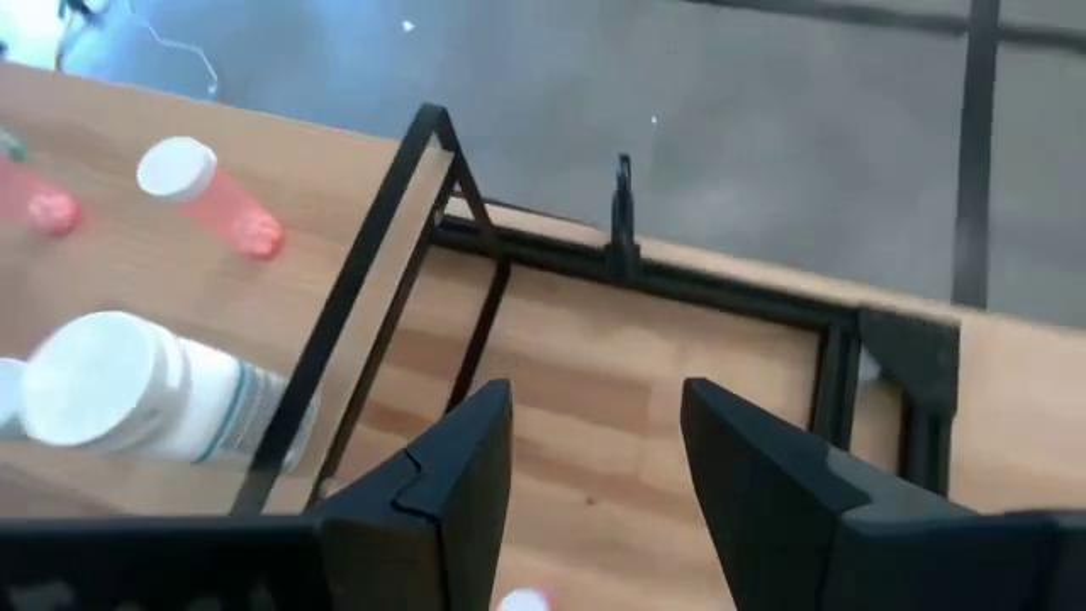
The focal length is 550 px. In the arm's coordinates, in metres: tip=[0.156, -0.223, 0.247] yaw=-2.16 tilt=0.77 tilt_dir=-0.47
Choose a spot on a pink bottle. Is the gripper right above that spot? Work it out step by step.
Pink bottle: at (182, 177)
Going straight down, the gripper lands at: (619, 499)
Gap right in the image ≈ -0.157 m
Gap up in the image ≈ 0.098 m
Image right, in the arm's axes = (cos(yaw), sin(yaw)) = (cos(-2.16), sin(-2.16)) = (-0.556, -0.831)
Image up, in the arm's axes = (-sin(yaw), cos(yaw)) = (0.831, -0.556)
Move = gap right × image right + gap up × image up = -0.157 × (-0.556, -0.831) + 0.098 × (0.831, -0.556) = (0.169, 0.076) m
New position = tip + move = (0.156, -0.223) + (0.169, 0.076) = (0.325, -0.147) m
Length of the move = √(0.169² + 0.076²) = 0.185 m
Lined up (within 0.02 m)? 0.185 ≥ 0.02, so no
